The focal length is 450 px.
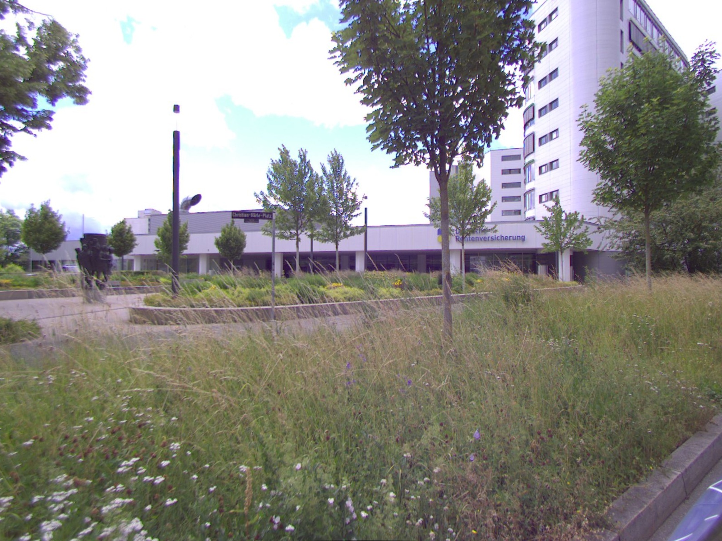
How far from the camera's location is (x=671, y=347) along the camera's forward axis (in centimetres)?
643

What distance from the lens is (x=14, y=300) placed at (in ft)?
76.0

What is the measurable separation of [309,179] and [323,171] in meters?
3.41

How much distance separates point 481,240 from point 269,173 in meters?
26.1

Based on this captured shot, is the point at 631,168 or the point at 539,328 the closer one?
the point at 539,328

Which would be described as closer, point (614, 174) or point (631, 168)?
point (631, 168)

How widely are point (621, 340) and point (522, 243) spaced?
35.9 meters

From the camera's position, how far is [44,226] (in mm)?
30619

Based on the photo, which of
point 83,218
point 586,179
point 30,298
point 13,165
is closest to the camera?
point 13,165

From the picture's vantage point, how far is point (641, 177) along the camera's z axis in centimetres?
1097

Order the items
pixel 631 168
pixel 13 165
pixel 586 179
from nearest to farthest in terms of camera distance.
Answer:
1. pixel 631 168
2. pixel 13 165
3. pixel 586 179

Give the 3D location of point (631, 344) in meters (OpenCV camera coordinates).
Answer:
(3.92, 1.03, 6.48)

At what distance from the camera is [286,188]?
20.2 meters

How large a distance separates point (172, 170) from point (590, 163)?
1196 cm

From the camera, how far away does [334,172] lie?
2341cm

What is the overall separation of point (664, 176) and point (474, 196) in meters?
10.4

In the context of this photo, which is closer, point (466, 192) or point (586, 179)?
point (466, 192)

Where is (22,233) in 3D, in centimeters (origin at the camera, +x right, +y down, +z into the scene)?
(-2303, -245, 3061)

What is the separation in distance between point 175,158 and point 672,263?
20.9 m

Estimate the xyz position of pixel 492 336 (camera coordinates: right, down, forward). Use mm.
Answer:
(2019, 979, 6900)

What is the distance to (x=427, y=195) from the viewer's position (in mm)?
21488

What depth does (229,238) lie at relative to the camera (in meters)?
41.6

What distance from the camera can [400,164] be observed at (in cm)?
618
